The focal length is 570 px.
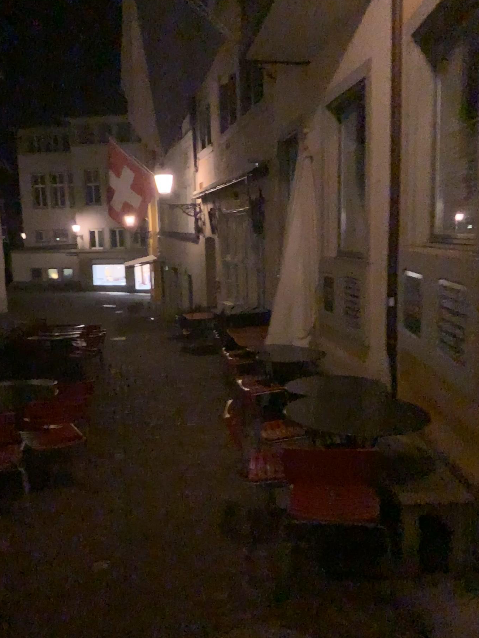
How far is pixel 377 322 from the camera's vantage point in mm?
4815

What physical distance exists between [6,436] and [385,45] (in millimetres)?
3982

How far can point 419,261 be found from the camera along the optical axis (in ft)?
12.1

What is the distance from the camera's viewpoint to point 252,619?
8.34 ft

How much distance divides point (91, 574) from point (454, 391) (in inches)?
85.8

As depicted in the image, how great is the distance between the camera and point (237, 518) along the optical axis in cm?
355

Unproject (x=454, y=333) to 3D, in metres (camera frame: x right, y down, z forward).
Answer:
(1.15, 0.08, 3.06)

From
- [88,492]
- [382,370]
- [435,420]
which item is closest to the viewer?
[435,420]

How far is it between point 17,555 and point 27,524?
42 centimetres

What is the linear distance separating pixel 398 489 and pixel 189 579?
45.7 inches

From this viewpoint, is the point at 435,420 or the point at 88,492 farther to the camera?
the point at 88,492

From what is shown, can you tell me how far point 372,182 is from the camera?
4807 mm

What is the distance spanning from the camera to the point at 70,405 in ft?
13.2

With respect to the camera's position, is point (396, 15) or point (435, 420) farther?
point (396, 15)

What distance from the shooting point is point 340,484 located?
2.54 meters

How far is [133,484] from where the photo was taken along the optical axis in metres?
4.30

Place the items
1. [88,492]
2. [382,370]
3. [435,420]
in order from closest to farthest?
[435,420]
[88,492]
[382,370]

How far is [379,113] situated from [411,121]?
85 centimetres

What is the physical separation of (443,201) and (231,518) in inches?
96.0

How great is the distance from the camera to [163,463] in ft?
15.5

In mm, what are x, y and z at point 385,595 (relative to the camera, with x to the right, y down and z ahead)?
(685, 1299, 2687)

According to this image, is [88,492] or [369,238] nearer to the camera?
[88,492]

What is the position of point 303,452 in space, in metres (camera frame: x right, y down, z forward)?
(0.29, 0.60, 2.56)
